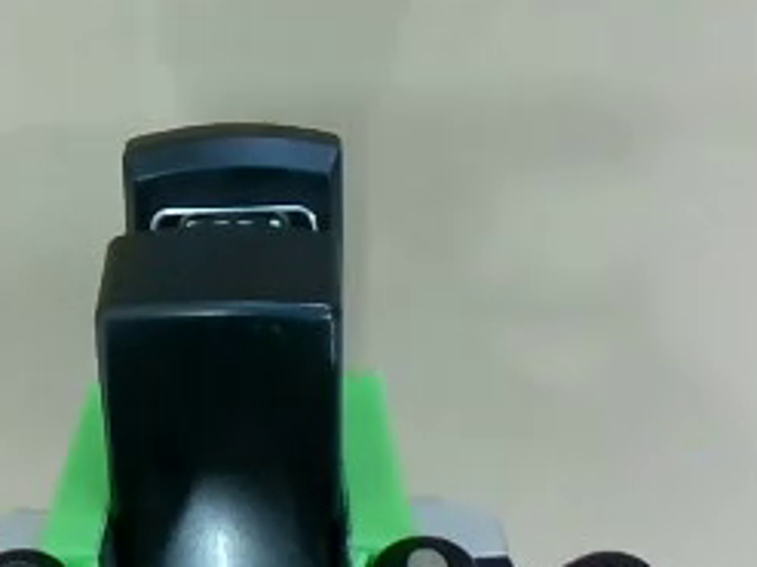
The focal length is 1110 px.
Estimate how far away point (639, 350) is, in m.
0.21
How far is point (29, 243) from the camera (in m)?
0.22
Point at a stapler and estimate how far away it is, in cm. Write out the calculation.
Pixel: (222, 360)
Opposite edges: (108, 471), (344, 466)
Size in pixels = sqrt((344 - 108)^2 + (471 - 466)^2) = 236 px
Physical size ≈ 2.7 cm
Distance = focal length * physical size / size in pixels = 1110 * 2.7 / 236 = 12.7 cm
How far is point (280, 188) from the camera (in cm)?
15.0
